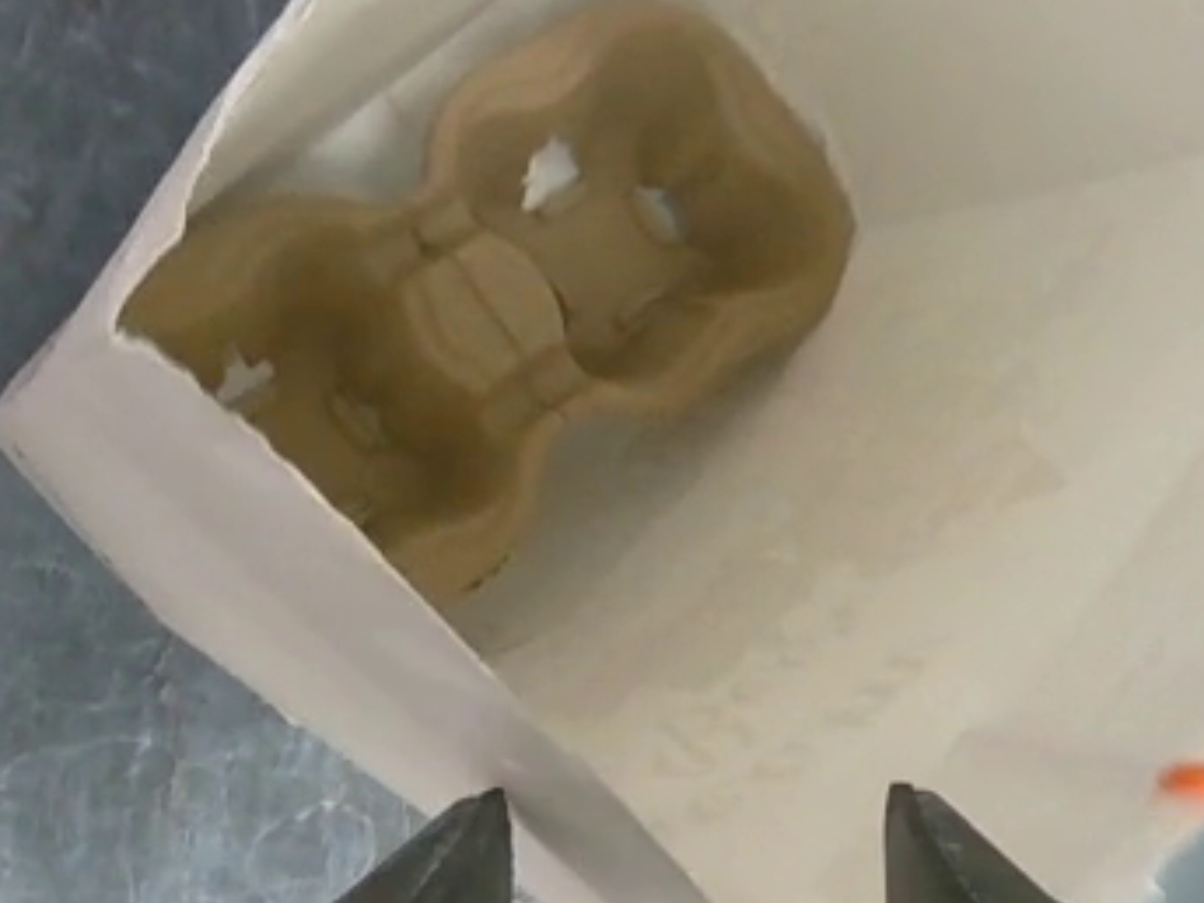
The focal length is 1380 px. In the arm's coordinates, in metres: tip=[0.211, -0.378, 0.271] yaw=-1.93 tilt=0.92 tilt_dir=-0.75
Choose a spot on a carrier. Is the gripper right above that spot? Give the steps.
Carrier: pixel (498, 281)
Where the gripper would land: (295, 681)
Offset right in the image: about 0.043 m
Offset up in the image: about 0.103 m
Image right, in the arm's axes = (cos(yaw), sin(yaw)) = (cos(-1.93), sin(-1.93)) = (-0.352, -0.936)
Image up, in the arm's axes = (-sin(yaw), cos(yaw)) = (0.936, -0.352)
Move = offset right * image right + offset up * image up = 0.043 * (-0.352, -0.936) + 0.103 * (0.936, -0.352) = (0.081, -0.077) m
Goal = tip + move = (0.211, -0.378) + (0.081, -0.077) = (0.292, -0.455) m
Distance to move = sqrt(0.081^2 + (-0.077)^2) = 0.112 m
Lined up (within 0.02 m)? 0.112 >= 0.02, so no
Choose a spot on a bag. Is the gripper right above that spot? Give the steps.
Bag: pixel (1111, 404)
Where the gripper would land: (295, 681)
Offset right in the image: about 0.130 m
Offset up in the image: about 0.062 m
Image right, in the arm's axes = (cos(yaw), sin(yaw)) = (cos(-1.93), sin(-1.93)) = (-0.352, -0.936)
Image up, in the arm's axes = (-sin(yaw), cos(yaw)) = (0.936, -0.352)
Move = offset right * image right + offset up * image up = 0.130 * (-0.352, -0.936) + 0.062 * (0.936, -0.352) = (0.012, -0.144) m
Goal = tip + move = (0.211, -0.378) + (0.012, -0.144) = (0.223, -0.522) m
Distance to move = sqrt(0.012^2 + (-0.144)^2) = 0.144 m
Lined up (within 0.02 m)? 0.144 >= 0.02, so no
